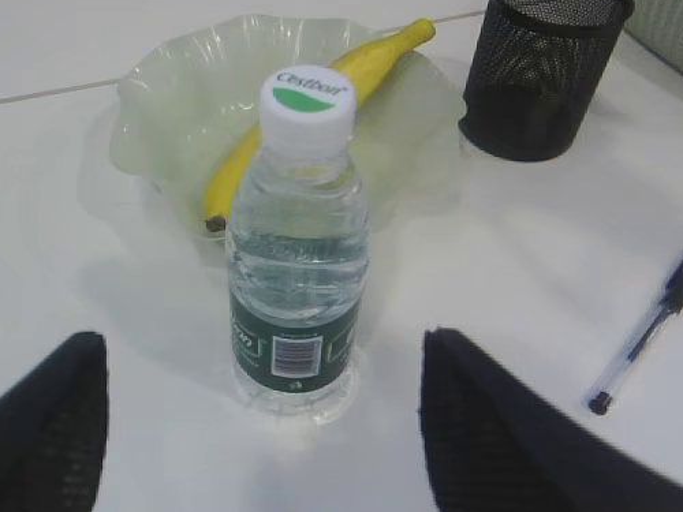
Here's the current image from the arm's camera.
> Distance of the pen from the gripper fingertips? In metres, please.
about 0.336 m
> Determine if the end effector, advanced 0.052 m along its pointing direction, would still be short of the bottle.
yep
> Are the gripper fingertips closer than 0.2 m to the banana seen at (368, 64)?
nope
> Give the horizontal offset in the image from the fingertips to the bottle. In metres, please.
right 0.014 m
